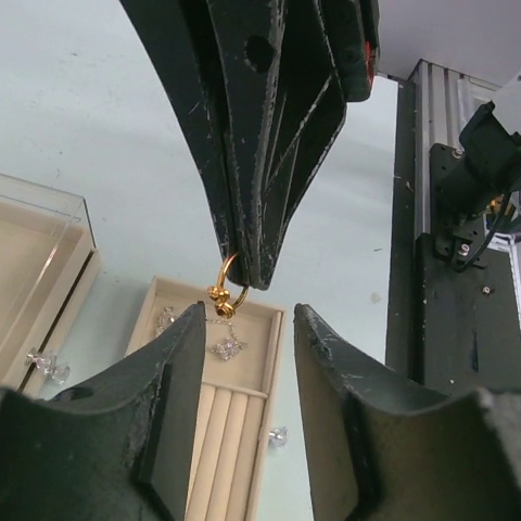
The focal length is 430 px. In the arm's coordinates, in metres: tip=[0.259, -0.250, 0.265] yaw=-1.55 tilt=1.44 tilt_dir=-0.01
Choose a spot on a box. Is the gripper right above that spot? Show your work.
Box: pixel (238, 391)
Spot straight below the gripper: (199, 437)
Error right in the picture ≈ 0.032 m
Error up in the picture ≈ 0.036 m
Picture right, in the arm's axes = (cos(yaw), sin(yaw)) = (cos(-1.55), sin(-1.55)) = (0.021, -1.000)
Picture up, in the arm's axes = (-sin(yaw), cos(yaw)) = (1.000, 0.021)
Move = error right × picture right + error up × picture up = 0.032 × (0.021, -1.000) + 0.036 × (1.000, 0.021) = (0.037, -0.031) m
Target = tip + move = (0.259, -0.250) + (0.037, -0.031) = (0.296, -0.281) m
Distance to move = √(0.037² + (-0.031)²) = 0.048 m
Lined up (within 0.02 m)? 0.048 ≥ 0.02, so no
